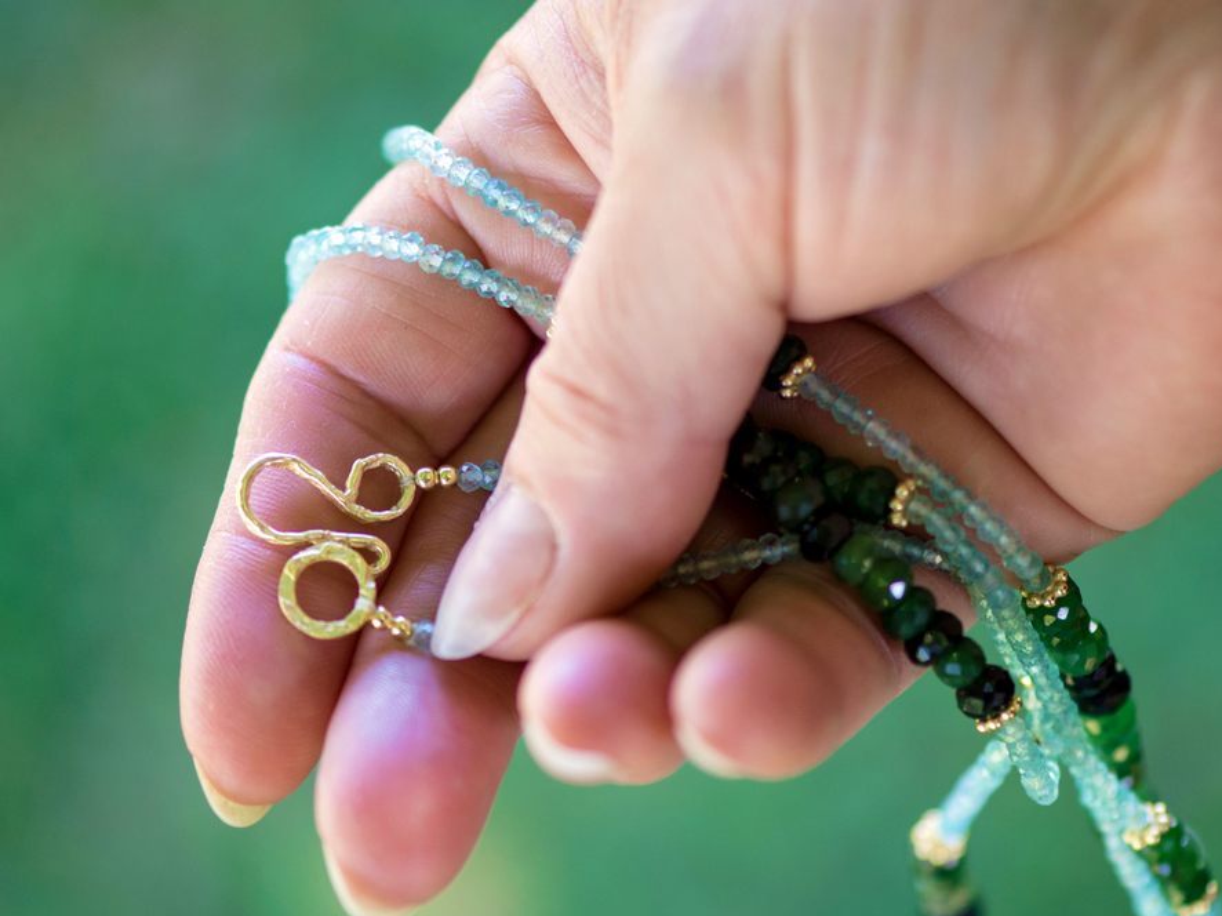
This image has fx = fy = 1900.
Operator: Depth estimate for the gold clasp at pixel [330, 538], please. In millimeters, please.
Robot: 182 millimeters
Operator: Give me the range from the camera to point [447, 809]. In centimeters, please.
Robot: 16.4 centimeters
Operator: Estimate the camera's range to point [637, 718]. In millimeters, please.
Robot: 156 millimeters
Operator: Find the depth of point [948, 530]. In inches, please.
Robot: 7.2 inches
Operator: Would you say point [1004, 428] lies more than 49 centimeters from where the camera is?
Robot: no
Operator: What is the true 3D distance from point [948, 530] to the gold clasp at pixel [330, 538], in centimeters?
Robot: 5.9 centimeters
